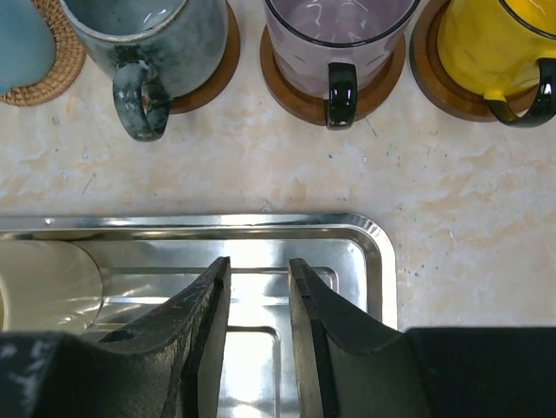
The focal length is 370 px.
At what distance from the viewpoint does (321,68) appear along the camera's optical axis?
0.721 ft

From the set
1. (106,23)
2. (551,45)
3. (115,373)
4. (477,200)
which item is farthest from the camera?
(477,200)

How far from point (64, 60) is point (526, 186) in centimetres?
37.3

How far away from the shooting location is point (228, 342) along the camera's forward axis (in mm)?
276

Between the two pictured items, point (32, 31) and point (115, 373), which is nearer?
point (115, 373)

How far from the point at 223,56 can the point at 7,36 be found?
0.144 meters

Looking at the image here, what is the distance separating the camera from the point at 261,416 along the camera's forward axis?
26.9 centimetres

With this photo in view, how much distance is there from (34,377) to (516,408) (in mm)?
41

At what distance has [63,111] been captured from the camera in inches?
11.72

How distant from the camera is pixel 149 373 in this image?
4.5cm

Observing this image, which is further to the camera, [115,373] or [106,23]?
[106,23]

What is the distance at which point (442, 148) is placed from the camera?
28.0 cm

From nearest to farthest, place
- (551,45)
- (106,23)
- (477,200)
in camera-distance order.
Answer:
1. (551,45)
2. (106,23)
3. (477,200)

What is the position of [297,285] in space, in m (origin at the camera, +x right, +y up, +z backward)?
(0.006, -0.024, -0.114)

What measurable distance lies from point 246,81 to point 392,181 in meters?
0.137

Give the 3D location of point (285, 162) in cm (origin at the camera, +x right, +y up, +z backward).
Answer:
(0.6, 3.6, -28.5)

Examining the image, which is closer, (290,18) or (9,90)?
(290,18)

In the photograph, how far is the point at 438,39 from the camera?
0.270 metres

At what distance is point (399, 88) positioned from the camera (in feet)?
0.937

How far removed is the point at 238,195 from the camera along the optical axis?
0.285m

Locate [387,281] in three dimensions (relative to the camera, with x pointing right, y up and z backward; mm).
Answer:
(78, -53, -266)

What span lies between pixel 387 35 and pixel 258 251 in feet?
0.545

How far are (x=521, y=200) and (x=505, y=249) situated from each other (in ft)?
0.123
